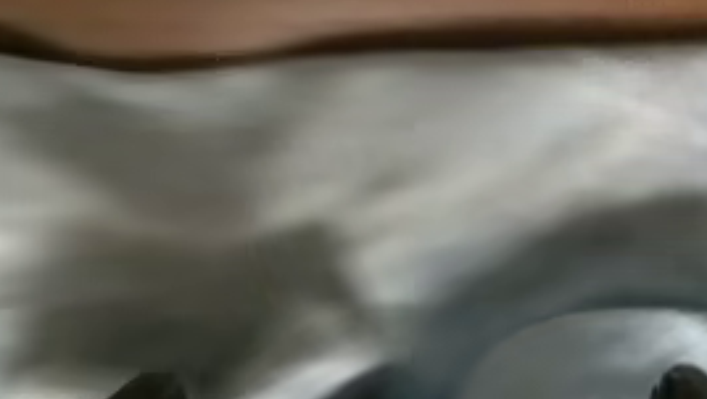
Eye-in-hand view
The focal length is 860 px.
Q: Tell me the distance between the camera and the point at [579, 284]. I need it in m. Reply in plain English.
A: The camera sees the point at [579, 284] at a depth of 0.183 metres.
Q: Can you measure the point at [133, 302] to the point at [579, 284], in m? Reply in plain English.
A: The point at [579, 284] lies at a distance from the point at [133, 302] of about 0.094 metres.
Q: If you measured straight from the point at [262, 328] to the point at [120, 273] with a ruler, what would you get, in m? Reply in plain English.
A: The point at [120, 273] lies at a distance from the point at [262, 328] of about 0.032 metres.
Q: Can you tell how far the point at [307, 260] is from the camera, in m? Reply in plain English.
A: Seen from the camera, the point at [307, 260] lies at a depth of 0.182 metres.
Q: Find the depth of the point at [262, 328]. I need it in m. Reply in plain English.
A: The range from the camera to the point at [262, 328] is 0.188 metres.
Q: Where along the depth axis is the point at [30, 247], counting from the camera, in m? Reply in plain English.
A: Along the camera's viewing axis, the point at [30, 247] is 0.181 metres out.
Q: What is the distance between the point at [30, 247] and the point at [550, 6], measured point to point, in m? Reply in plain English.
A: In the real scene, the point at [30, 247] and the point at [550, 6] are separated by 0.115 metres, point to point.
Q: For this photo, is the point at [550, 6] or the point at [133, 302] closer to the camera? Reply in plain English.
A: Between the point at [550, 6] and the point at [133, 302], the lens is nearest to the point at [550, 6].
